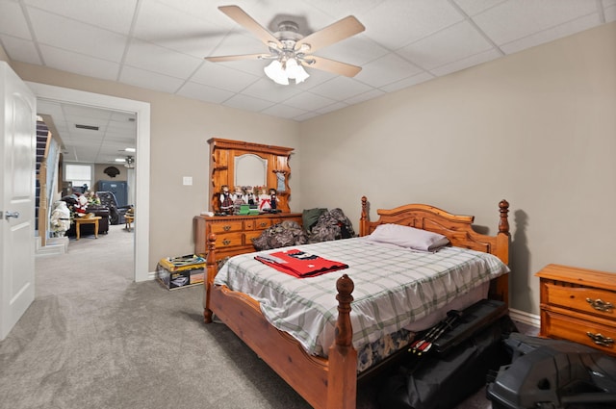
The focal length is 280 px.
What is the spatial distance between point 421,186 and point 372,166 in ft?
2.58

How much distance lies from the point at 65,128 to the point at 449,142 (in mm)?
7143

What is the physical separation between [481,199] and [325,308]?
7.61 feet

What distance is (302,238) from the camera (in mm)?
4039

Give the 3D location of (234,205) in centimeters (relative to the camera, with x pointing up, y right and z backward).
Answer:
(-1, -111, -428)

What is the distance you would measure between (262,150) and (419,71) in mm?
2538

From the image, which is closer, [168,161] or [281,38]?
[281,38]

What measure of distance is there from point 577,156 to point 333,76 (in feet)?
7.67

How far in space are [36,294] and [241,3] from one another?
3660 millimetres

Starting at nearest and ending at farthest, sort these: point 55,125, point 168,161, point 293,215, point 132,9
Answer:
point 132,9, point 168,161, point 293,215, point 55,125

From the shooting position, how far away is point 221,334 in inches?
91.0

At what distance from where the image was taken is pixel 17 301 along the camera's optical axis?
2.47 m

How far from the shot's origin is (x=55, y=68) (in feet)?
10.1

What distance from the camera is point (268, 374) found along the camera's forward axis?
181 cm

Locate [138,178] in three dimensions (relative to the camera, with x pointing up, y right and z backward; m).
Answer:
(0.33, -2.13, -3.56)

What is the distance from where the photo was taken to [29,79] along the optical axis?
2973 mm

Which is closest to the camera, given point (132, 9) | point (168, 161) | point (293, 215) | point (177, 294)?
point (132, 9)

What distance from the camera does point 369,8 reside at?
2.00m

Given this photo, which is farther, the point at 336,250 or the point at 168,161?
the point at 168,161

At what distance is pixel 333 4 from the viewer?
6.44 feet

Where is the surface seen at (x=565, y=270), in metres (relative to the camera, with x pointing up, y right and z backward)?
(-0.51, 1.97, -2.17)

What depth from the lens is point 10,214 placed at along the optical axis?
223cm

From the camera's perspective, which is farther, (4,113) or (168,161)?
(168,161)
